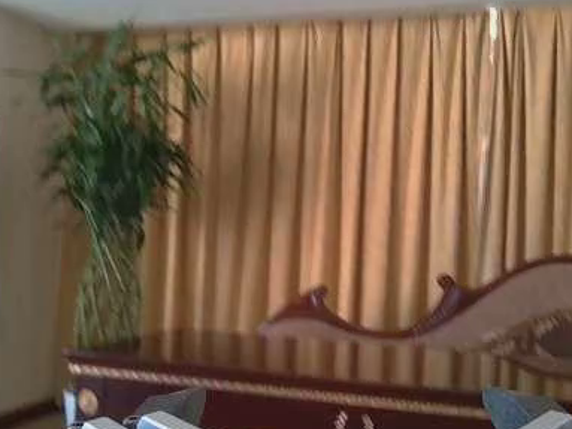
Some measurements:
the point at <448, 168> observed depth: 3052 mm
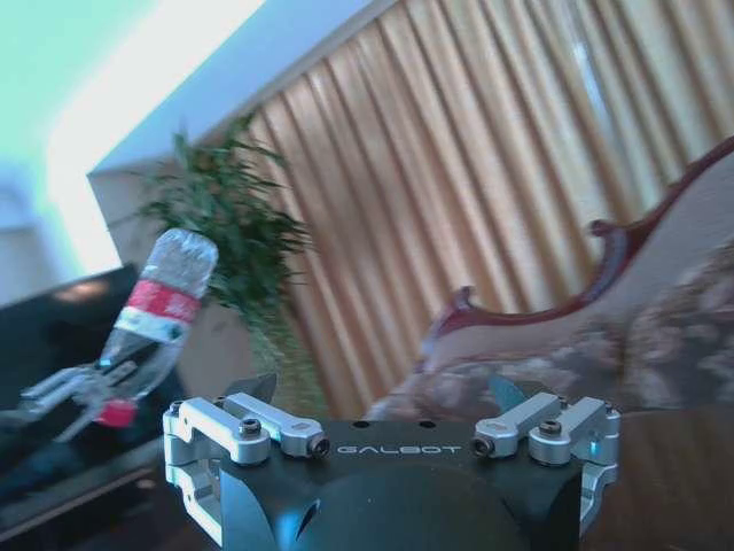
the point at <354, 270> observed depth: 2773 mm
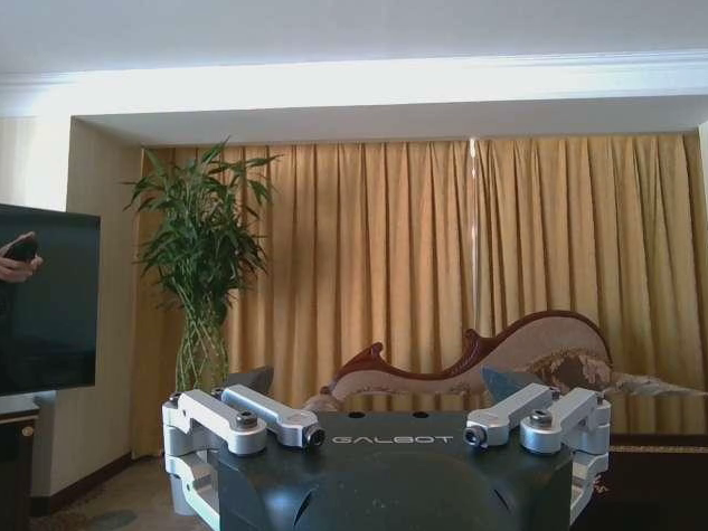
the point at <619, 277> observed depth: 3174 mm
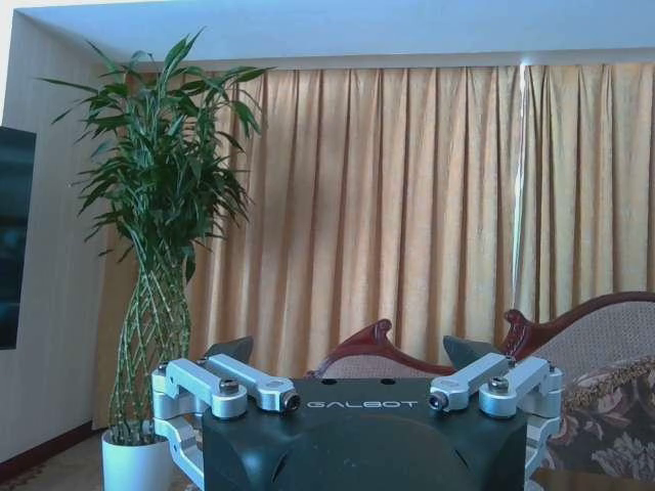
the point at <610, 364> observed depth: 1503 mm
